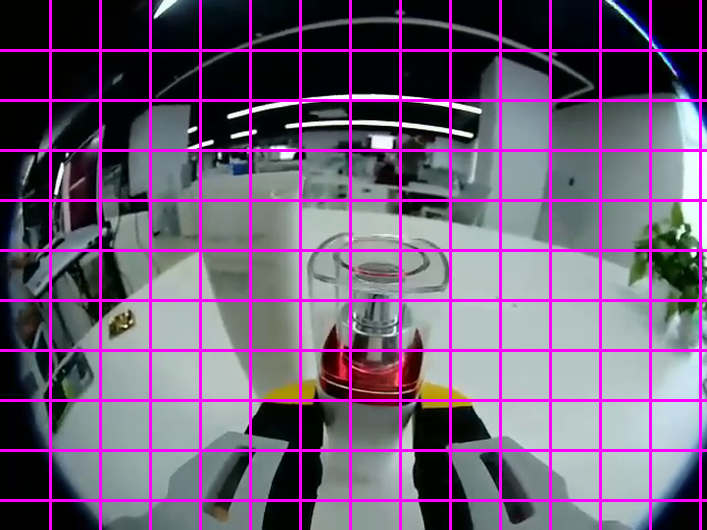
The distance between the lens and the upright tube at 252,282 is 9.3 cm.
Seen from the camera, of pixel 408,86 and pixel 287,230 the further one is pixel 408,86.
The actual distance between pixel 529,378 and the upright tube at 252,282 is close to 29.2 cm.
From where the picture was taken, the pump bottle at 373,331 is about 7.2 cm away.
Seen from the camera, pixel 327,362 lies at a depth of 8.0 cm.
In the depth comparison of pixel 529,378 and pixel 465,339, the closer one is pixel 529,378.
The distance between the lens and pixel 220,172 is 228.2 cm.
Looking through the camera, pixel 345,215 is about 83.6 cm away.
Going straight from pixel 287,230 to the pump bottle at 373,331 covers 5.2 cm.
